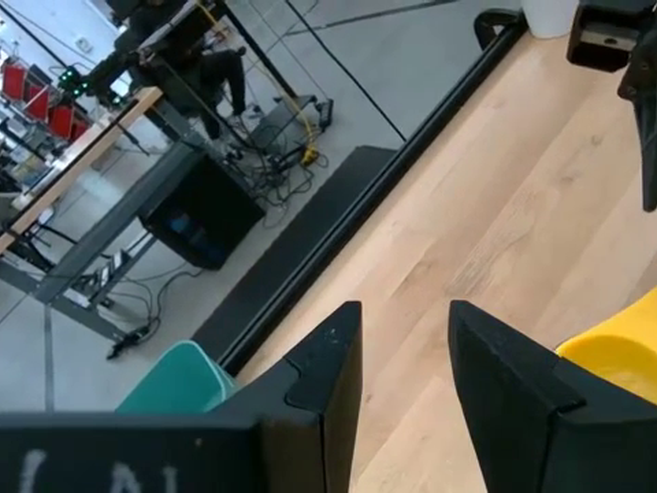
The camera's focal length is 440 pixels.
When the spot at pixel (x=652, y=448) and the spot at pixel (x=169, y=78) are compared by distance to the camera, the closer is the spot at pixel (x=652, y=448).
The spot at pixel (x=523, y=422) appears at a camera distance of 65 mm.
Of the spot at pixel (x=219, y=34) and the spot at pixel (x=390, y=256), nearest the camera position is the spot at pixel (x=390, y=256).
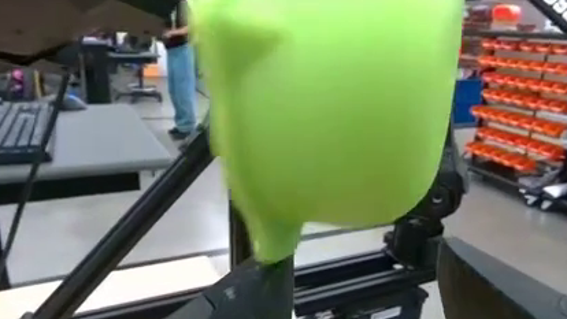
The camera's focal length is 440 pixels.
When the spot at pixel (x=540, y=119) and the spot at pixel (x=438, y=32) are compared by distance to the camera, the closer is the spot at pixel (x=438, y=32).
The spot at pixel (x=375, y=175) appears at a camera distance of 68 mm.
Of the spot at pixel (x=18, y=132) and the spot at pixel (x=555, y=221), nearest the camera position is the spot at pixel (x=18, y=132).
